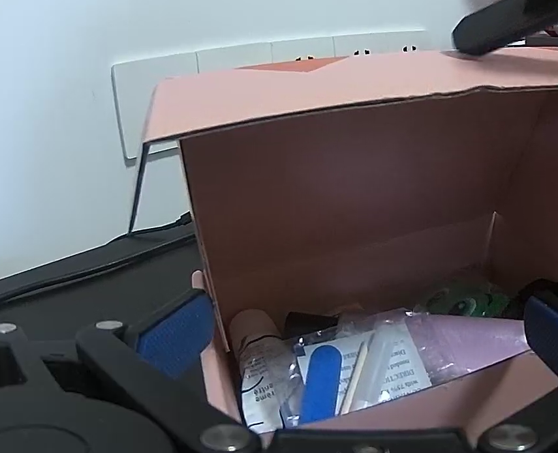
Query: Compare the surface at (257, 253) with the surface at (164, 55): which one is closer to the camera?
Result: the surface at (257, 253)
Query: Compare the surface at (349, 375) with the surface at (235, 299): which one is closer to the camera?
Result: the surface at (349, 375)
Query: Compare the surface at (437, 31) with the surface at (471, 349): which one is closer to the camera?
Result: the surface at (471, 349)
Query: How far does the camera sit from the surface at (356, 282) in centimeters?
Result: 24.9 cm
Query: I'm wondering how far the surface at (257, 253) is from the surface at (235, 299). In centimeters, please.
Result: 3.0 cm
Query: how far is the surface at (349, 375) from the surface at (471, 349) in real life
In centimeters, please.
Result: 5.3 cm
